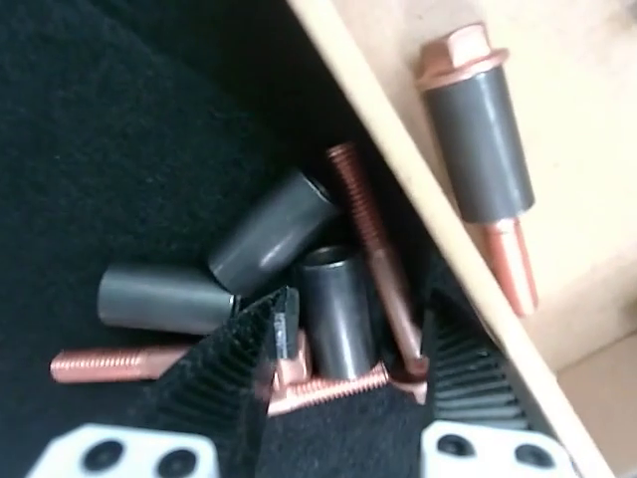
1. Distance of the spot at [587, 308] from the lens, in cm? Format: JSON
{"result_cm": 14.5}
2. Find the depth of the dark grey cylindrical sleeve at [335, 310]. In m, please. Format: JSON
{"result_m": 0.128}
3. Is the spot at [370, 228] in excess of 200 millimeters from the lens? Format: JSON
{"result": false}
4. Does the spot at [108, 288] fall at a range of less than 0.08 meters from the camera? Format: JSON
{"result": false}
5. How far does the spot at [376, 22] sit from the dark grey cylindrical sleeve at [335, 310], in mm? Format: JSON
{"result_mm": 79}
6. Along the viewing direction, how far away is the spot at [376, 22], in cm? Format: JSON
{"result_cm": 12.2}
